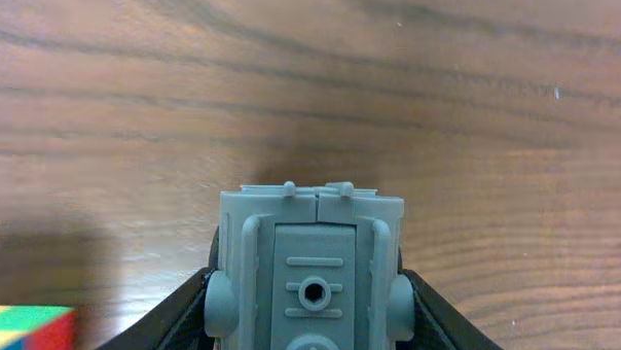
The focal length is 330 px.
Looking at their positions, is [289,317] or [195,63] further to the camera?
[195,63]

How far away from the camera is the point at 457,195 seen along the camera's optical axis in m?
0.16

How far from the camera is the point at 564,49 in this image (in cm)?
16.7

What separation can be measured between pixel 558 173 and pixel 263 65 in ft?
0.50

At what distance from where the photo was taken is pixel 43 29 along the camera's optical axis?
0.15 m

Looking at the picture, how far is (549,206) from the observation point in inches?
6.43

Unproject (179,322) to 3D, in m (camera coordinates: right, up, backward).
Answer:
(-0.026, -0.030, -0.066)

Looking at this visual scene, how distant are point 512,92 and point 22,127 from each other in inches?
9.01

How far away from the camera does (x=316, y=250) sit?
0.07m

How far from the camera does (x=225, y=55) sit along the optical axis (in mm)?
153

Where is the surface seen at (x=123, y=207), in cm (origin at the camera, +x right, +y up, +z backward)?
(-8.3, -1.4, -14.7)

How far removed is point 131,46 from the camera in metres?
0.15

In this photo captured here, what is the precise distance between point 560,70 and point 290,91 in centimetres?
13.6

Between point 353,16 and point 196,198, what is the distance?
11.2cm

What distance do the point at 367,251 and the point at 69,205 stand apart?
139mm

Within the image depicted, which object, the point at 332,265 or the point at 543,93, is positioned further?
the point at 543,93

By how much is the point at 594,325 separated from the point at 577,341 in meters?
0.01

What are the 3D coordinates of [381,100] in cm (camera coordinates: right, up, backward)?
(3.4, 3.5, -15.8)

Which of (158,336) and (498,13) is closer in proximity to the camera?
(158,336)

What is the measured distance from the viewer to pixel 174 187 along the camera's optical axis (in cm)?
14.9

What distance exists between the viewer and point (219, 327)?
75 mm
